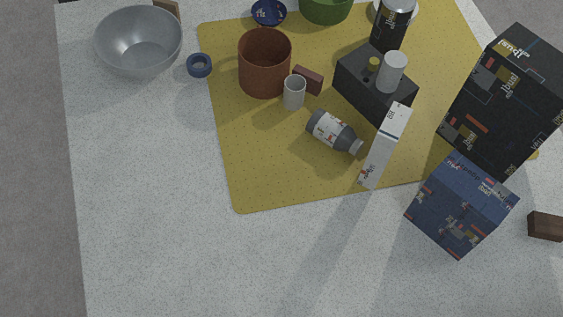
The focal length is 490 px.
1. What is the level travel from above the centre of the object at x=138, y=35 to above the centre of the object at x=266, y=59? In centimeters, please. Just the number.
23.5
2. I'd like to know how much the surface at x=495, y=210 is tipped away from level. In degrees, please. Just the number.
0
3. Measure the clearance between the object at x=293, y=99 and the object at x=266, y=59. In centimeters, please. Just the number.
0.9
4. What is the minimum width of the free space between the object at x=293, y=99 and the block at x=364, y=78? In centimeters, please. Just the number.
6.8
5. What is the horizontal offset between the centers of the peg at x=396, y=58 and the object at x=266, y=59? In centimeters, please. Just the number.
22.5
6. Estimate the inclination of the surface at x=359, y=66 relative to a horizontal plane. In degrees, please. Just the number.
0
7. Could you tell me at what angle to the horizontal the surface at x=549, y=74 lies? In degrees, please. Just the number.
0
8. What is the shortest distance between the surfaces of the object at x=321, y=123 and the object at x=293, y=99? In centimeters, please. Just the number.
4.0
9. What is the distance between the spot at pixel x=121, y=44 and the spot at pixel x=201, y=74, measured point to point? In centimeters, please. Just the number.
17.1
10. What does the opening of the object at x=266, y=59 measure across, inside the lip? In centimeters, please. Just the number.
9.3
